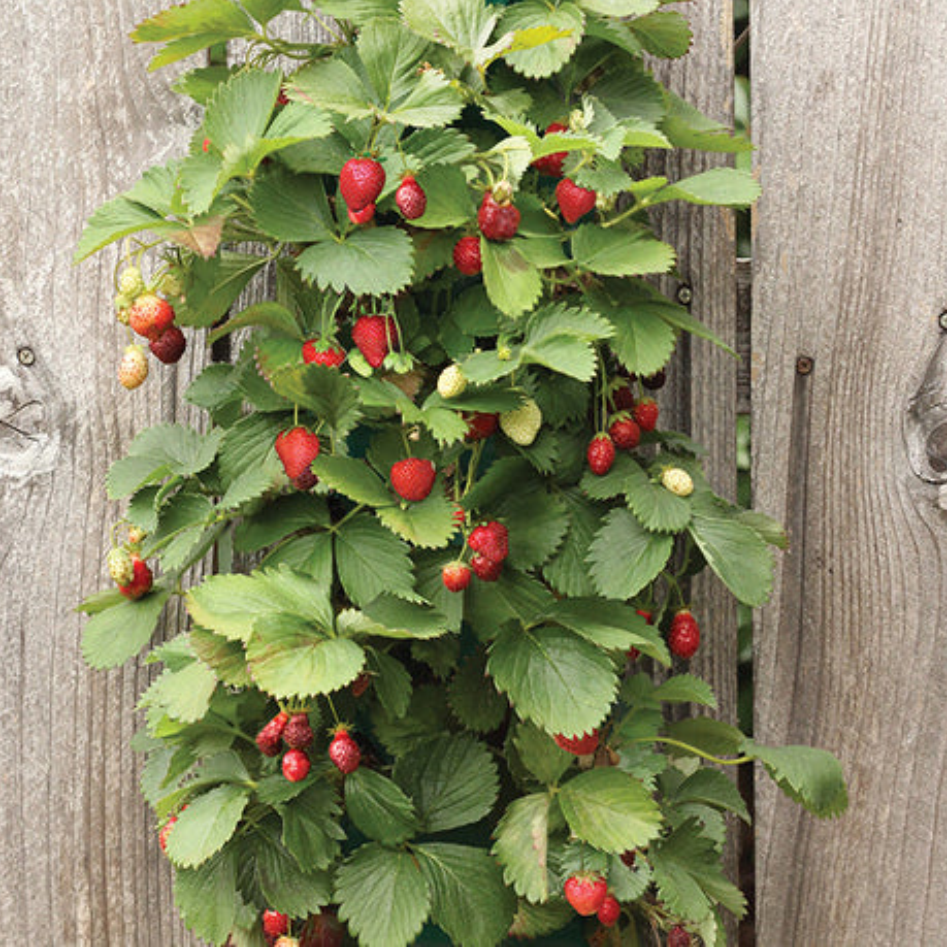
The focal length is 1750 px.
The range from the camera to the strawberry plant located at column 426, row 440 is 39 inches.
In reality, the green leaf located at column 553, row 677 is 3 inches wide.
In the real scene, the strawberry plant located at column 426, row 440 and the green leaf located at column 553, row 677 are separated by 6 inches, point to point.
